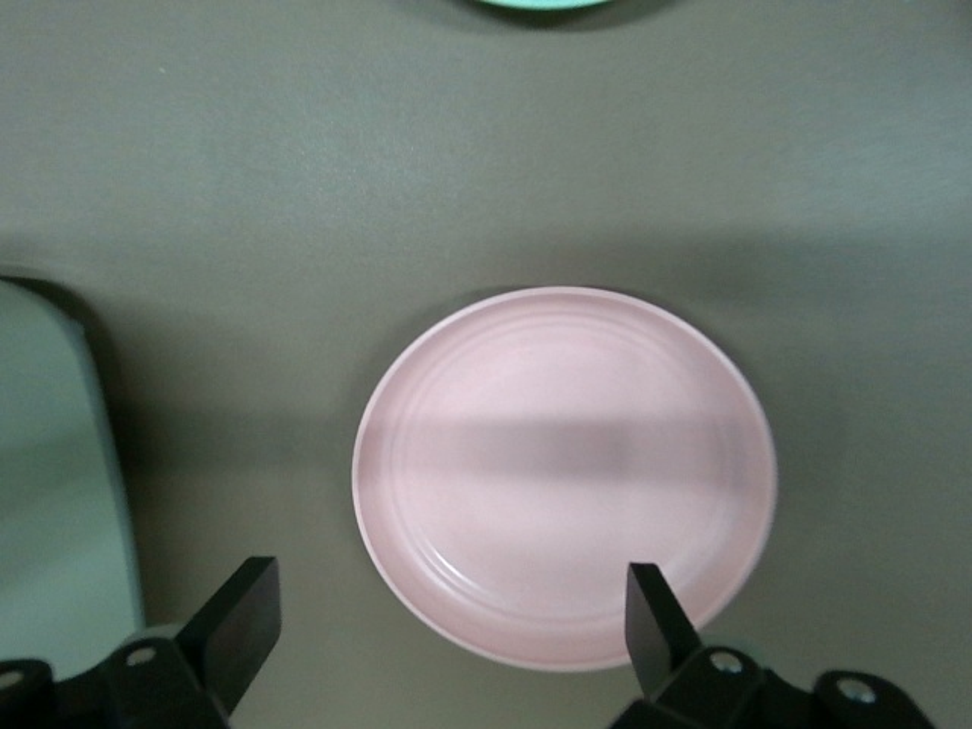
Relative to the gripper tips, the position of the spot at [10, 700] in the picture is lower.
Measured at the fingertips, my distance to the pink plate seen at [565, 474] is 0.14 metres.
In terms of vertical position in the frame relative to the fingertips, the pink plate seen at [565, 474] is further up.
